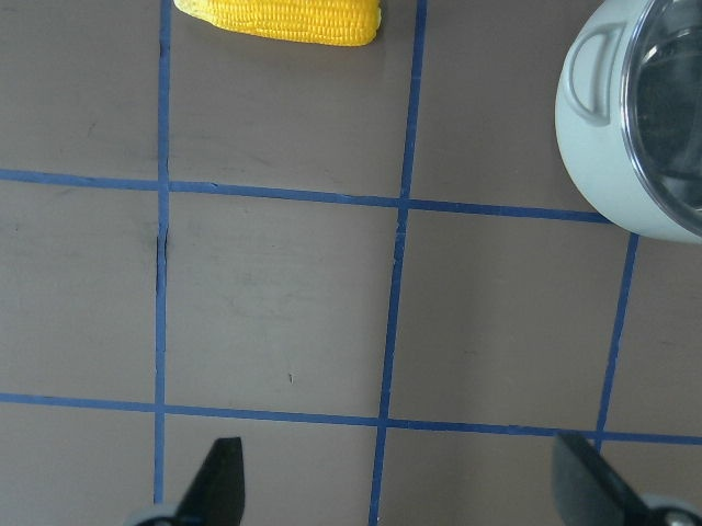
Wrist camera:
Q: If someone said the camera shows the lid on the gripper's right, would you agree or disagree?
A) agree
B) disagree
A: A) agree
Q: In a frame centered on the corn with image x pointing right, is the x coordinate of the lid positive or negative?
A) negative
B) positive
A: B) positive
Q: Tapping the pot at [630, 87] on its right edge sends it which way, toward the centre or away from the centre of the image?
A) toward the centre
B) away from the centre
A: A) toward the centre
